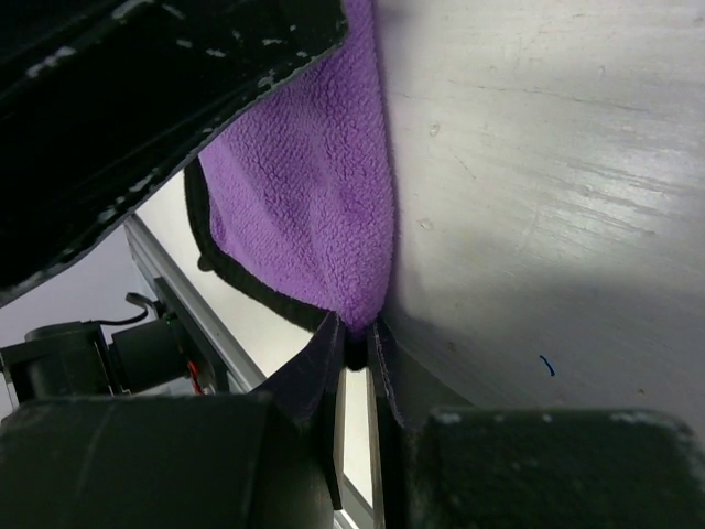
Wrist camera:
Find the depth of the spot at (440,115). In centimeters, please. 10.3
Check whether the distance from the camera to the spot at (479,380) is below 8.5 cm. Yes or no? no
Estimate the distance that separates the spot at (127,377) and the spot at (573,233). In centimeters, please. 40.5
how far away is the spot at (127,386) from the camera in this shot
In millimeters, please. 386
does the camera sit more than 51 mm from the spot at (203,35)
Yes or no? yes
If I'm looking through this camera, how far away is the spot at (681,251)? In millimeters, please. 70
